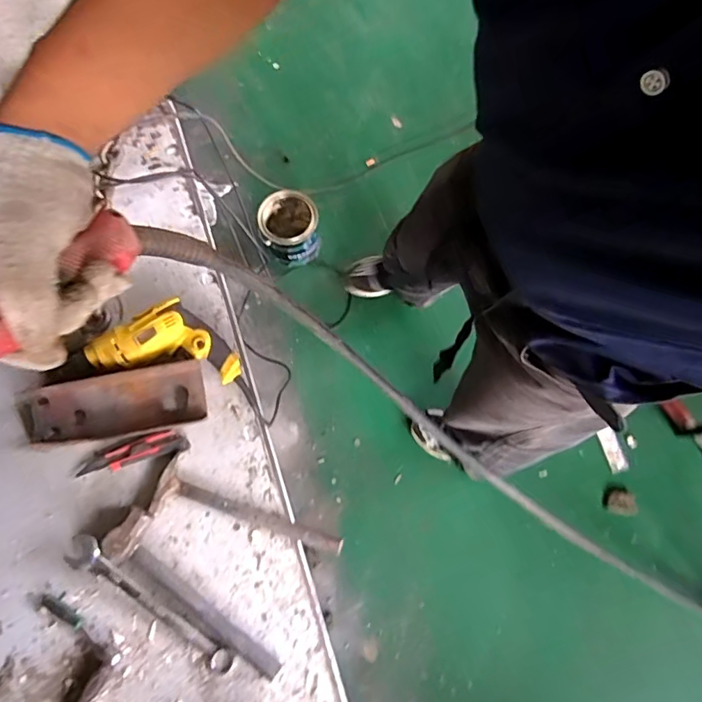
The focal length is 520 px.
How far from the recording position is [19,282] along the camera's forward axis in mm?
282

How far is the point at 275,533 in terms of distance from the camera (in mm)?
814

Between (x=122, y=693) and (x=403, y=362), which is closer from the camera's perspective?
(x=122, y=693)

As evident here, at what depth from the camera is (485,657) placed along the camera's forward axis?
1.26 m

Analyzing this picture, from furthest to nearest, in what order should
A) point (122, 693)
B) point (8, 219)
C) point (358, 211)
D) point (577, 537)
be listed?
point (358, 211)
point (577, 537)
point (122, 693)
point (8, 219)

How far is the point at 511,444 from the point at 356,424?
1.937 ft

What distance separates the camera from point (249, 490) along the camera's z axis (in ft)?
2.72

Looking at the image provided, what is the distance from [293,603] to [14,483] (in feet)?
1.57

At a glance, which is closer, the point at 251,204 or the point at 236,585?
the point at 236,585

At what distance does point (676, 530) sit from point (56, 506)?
54.09 inches

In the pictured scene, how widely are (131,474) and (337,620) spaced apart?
690mm

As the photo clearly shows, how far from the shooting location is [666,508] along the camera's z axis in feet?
4.37

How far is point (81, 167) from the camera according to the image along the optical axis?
33.0cm

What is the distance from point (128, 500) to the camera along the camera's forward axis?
0.82 meters

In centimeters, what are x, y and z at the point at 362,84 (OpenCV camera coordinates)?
(3.5, -83.8, 161.4)

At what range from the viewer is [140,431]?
83.9 centimetres

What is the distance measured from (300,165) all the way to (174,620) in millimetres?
1313

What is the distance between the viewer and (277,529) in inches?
32.14

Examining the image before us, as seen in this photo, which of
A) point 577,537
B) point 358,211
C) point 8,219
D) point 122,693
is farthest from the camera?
point 358,211

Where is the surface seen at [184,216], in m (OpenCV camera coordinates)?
(-0.316, -0.257, 0.977)

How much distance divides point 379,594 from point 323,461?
34.5 centimetres

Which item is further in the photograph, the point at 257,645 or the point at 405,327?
the point at 405,327

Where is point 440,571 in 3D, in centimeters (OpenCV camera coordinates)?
(22.4, 55.3, 132.8)
